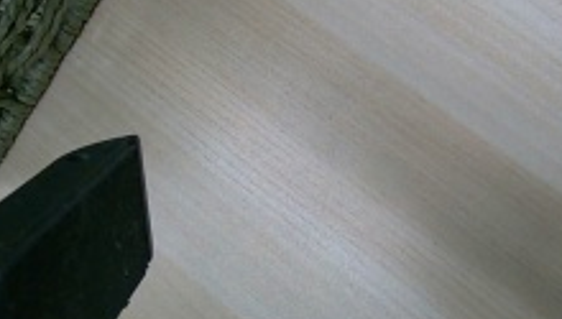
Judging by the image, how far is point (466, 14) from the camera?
13.1cm

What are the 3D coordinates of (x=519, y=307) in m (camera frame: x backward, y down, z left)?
(-0.130, 0.036, -0.058)

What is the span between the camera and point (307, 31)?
0.480ft

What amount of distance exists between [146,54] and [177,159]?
3.2 cm

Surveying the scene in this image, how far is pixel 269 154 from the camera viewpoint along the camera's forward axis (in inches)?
5.96

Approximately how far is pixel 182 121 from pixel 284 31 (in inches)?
1.52

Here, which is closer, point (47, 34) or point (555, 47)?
point (555, 47)

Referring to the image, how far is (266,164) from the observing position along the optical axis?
0.498 ft

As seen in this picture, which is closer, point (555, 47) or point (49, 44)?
point (555, 47)

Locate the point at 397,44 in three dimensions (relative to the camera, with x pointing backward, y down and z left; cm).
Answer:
(-13.8, -2.9, -3.0)

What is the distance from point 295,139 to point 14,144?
89 millimetres

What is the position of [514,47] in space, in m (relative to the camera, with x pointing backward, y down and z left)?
(-0.127, -0.027, -0.057)

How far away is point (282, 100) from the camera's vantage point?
0.491 ft

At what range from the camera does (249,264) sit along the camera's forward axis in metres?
0.155

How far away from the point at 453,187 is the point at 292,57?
0.178ft

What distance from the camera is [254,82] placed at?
0.152 metres

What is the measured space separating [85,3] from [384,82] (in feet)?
0.287

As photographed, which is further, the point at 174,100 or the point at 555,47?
the point at 174,100

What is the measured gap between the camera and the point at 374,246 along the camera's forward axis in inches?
5.60

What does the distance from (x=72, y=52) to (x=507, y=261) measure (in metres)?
0.135

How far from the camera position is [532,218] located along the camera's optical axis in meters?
0.128
